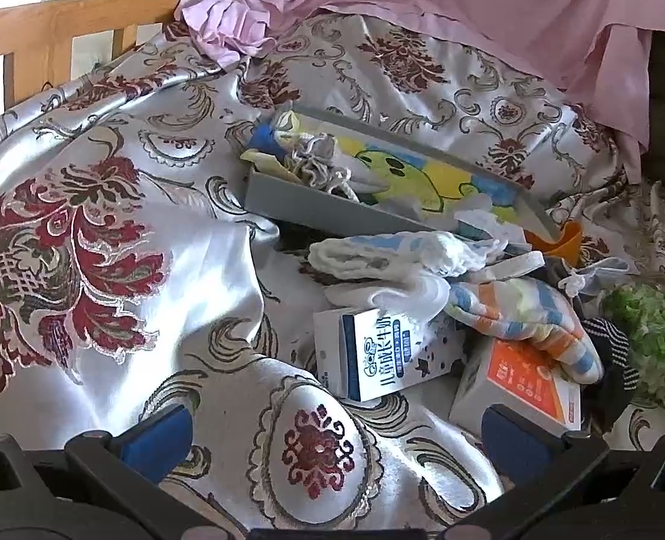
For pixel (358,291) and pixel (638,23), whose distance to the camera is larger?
pixel (638,23)
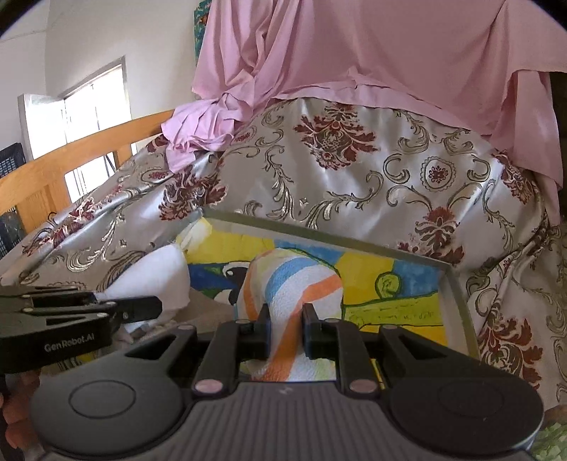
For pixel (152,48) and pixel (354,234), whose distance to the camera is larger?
pixel (152,48)
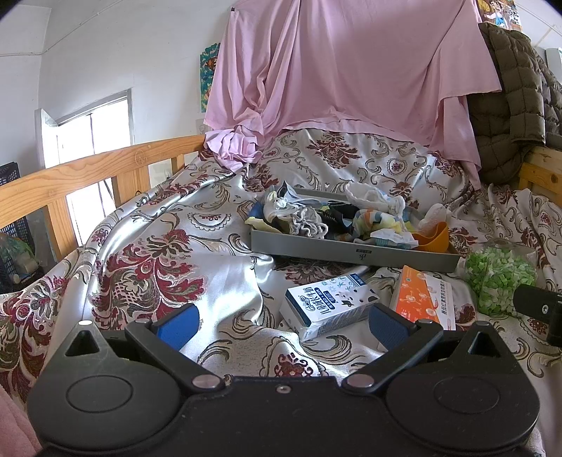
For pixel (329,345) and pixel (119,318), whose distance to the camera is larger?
pixel (329,345)
